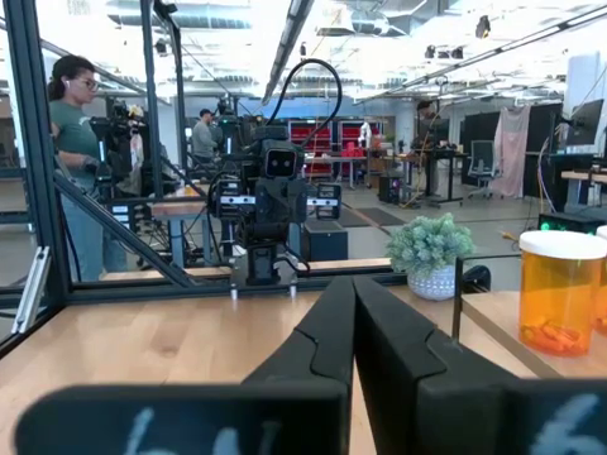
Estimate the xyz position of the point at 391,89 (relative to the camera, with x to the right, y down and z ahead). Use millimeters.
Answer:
(1200, -1885, 5461)

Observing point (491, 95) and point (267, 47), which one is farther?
point (491, 95)

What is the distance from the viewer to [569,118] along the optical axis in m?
4.145

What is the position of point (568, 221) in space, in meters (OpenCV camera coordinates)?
(2.211, -0.048, 3.271)

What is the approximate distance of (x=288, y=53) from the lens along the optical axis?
4.830m

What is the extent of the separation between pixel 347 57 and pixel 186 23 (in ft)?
6.750

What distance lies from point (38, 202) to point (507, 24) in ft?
19.475

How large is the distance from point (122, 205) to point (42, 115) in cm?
146.4

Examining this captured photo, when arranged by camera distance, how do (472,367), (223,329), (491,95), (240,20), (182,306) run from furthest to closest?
(491,95) → (240,20) → (182,306) → (223,329) → (472,367)

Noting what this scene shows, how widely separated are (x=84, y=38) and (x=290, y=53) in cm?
226.5

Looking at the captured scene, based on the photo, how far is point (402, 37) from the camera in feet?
17.296

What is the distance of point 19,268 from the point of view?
3.349 m

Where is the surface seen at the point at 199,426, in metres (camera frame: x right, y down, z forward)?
(-0.009, 0.017, 0.034)

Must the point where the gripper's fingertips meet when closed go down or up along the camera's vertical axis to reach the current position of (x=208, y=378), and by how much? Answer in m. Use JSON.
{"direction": "down", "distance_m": 0.160}

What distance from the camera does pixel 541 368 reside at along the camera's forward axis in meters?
0.227

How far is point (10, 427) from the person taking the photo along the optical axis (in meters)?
0.407

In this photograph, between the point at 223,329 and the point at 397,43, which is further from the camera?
the point at 397,43

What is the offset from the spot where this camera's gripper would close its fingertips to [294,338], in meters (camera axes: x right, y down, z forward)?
(-0.017, 0.000, -0.041)

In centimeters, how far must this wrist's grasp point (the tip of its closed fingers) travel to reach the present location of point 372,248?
380.3

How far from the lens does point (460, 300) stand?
12.77 inches

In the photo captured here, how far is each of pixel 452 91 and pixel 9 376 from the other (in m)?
5.914

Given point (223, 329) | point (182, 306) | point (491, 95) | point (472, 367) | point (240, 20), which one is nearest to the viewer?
point (472, 367)

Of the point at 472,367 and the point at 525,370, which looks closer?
the point at 472,367

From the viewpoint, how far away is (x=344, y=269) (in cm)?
83.3

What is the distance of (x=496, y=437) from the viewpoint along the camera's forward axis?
1.66 inches

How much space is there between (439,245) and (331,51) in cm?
524.0

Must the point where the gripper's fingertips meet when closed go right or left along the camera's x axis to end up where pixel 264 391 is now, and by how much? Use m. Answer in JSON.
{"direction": "left", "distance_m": 0.018}
